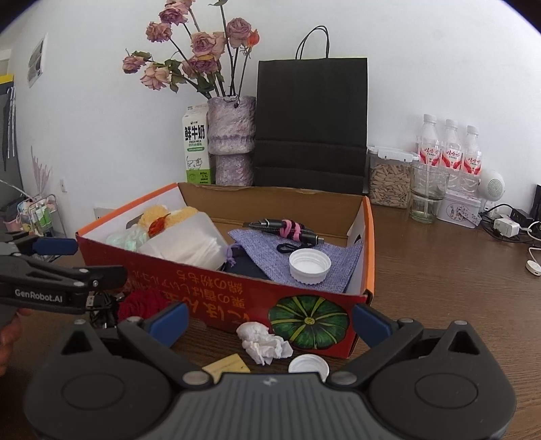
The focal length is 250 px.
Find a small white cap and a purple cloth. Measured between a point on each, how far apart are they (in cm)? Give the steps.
Small white cap: pixel (308, 265), depth ≈ 24.6 cm
Purple cloth: pixel (260, 245), depth ≈ 27.5 cm
Offset in the image plane ≈ 5.3 cm
Depth offset = 27.5 - 24.6 = 2.9 cm
Total distance = sqrt(offset in the image plane^2 + depth offset^2) = sqrt(5.3^2 + 2.9^2) = 6.0 cm
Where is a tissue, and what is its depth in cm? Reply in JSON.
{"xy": [263, 347], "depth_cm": 18.0}
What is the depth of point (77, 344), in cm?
6.3
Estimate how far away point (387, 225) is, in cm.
43.3
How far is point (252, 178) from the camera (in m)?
0.654
